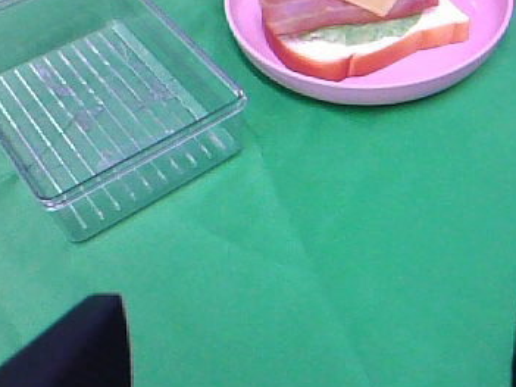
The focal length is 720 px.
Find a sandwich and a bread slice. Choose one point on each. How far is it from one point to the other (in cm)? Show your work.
Sandwich: pixel (359, 6), depth ≈ 51.8 cm
Bread slice: pixel (441, 24), depth ≈ 52.1 cm
Gap across the image ≈ 6.0 cm
Depth gap = 52.1 − 51.8 = 0.3 cm
Straight-line distance = √(gap across the image² + depth gap²) = √(6.0² + 0.3²) = 6.0 cm
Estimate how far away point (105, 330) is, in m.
0.11
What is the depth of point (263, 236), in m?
0.43
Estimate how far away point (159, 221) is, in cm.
44.0
